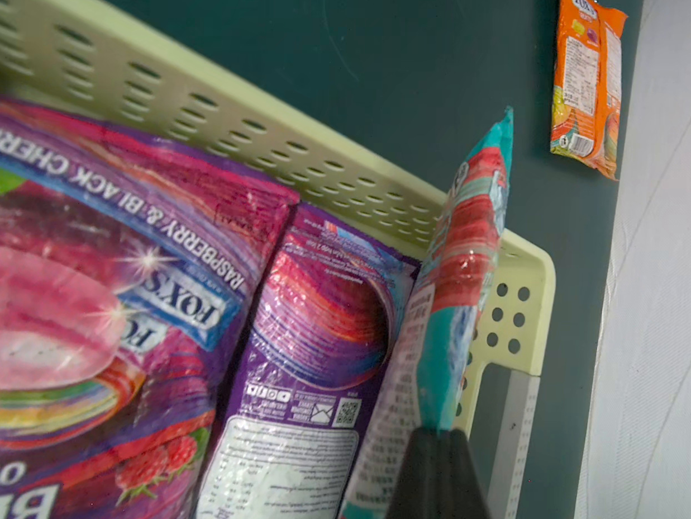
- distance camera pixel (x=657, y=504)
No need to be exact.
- 34 cm
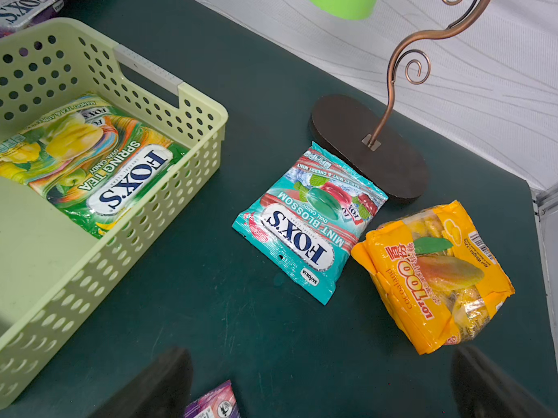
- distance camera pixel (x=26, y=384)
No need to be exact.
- 24 cm
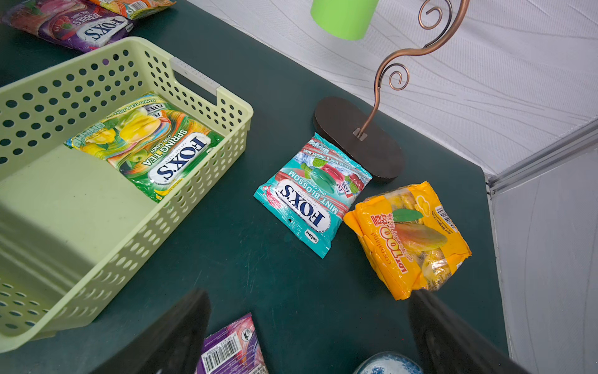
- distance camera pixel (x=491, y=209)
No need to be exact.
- 51 cm
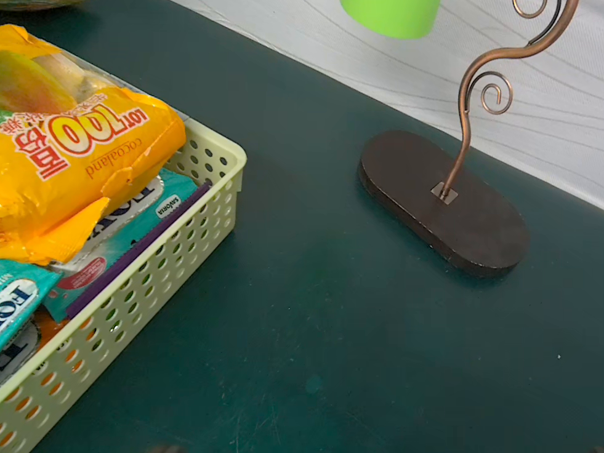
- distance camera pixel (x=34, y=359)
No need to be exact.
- 25 cm
